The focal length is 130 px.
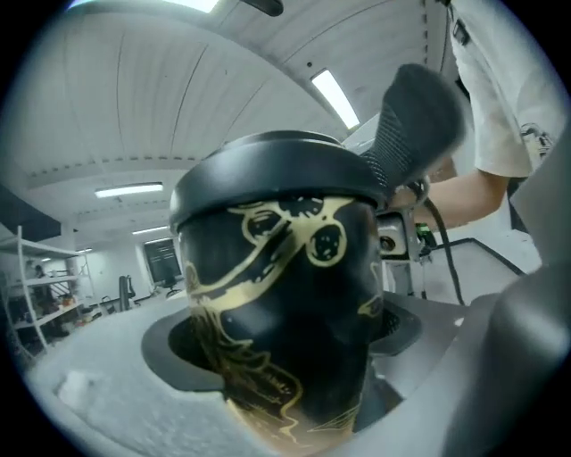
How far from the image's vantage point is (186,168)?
1.76 metres

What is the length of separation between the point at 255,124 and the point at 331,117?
3.567 ft

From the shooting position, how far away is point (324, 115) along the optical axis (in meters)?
1.51

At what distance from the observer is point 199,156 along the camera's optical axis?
187.7cm

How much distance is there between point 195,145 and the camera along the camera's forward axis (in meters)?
1.59

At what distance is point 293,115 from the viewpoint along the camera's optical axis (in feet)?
5.34

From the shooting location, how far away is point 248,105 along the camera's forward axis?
1276 mm

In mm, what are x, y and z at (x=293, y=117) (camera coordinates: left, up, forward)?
(-89, 1609, 1667)

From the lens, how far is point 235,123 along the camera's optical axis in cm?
149.8

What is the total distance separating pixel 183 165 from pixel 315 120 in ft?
7.33

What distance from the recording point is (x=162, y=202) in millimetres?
2734

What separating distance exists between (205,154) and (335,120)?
2132 millimetres

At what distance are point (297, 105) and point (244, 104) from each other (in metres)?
0.69

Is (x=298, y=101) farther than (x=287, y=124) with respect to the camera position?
No

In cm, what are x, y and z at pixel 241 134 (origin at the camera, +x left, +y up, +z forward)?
(70.2, 139.2, 174.4)
